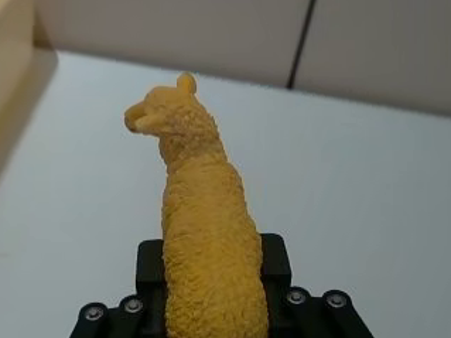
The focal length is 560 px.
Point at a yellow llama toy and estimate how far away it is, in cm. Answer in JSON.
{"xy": [204, 201], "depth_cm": 16.3}
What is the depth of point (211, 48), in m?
0.401
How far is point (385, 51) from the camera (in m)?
0.387
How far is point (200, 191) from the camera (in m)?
0.165
